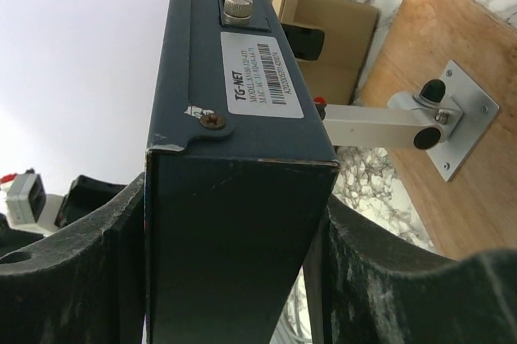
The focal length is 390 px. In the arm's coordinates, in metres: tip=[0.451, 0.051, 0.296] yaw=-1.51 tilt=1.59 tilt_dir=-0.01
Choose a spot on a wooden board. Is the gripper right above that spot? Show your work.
Wooden board: pixel (505, 197)
Where the gripper would land: right of the image
Gap right in the image ≈ -0.107 m
Gap up in the image ≈ 0.109 m
Image right, in the arm's axes = (cos(yaw), sin(yaw)) = (cos(-1.51), sin(-1.51)) = (0.061, -0.998)
Image up, in the arm's axes = (-sin(yaw), cos(yaw)) = (0.998, 0.061)
Move = gap right × image right + gap up × image up = -0.107 × (0.061, -0.998) + 0.109 × (0.998, 0.061) = (0.102, 0.113) m
Goal = tip + move = (0.451, 0.051) + (0.102, 0.113) = (0.553, 0.164) m
Distance to move = √(0.102² + 0.113²) = 0.152 m
Lined up (within 0.02 m)? 0.152 ≥ 0.02, so no
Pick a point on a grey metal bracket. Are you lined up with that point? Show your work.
Grey metal bracket: pixel (450, 154)
Where the gripper would land: right of the image
Gap right in the image ≈ -0.139 m
Gap up in the image ≈ 0.186 m
Image right, in the arm's axes = (cos(yaw), sin(yaw)) = (cos(-1.51), sin(-1.51)) = (0.061, -0.998)
Image up, in the arm's axes = (-sin(yaw), cos(yaw)) = (0.998, 0.061)
Move = gap right × image right + gap up × image up = -0.139 × (0.061, -0.998) + 0.186 × (0.998, 0.061) = (0.177, 0.150) m
Goal = tip + move = (0.451, 0.051) + (0.177, 0.150) = (0.628, 0.201) m
Distance to move = √(0.177² + 0.150²) = 0.232 m
Lined up (within 0.02 m)? 0.232 ≥ 0.02, so no
